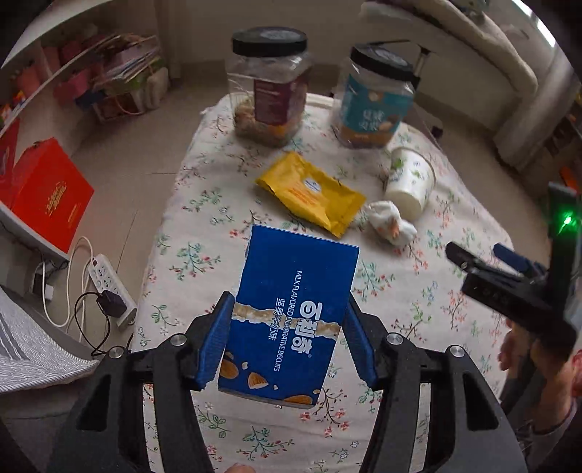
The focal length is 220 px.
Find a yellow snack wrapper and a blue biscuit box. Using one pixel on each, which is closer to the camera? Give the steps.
Yellow snack wrapper: pixel (314, 196), depth ~ 26.7 cm
Blue biscuit box: pixel (295, 283), depth ~ 10.5 cm
Comparison: 10.5 < 26.7
Answer: blue biscuit box
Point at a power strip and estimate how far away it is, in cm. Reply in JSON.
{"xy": [104, 276], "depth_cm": 43.3}
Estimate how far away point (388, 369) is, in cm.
6.3
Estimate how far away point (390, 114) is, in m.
0.282
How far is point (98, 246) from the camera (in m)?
0.499
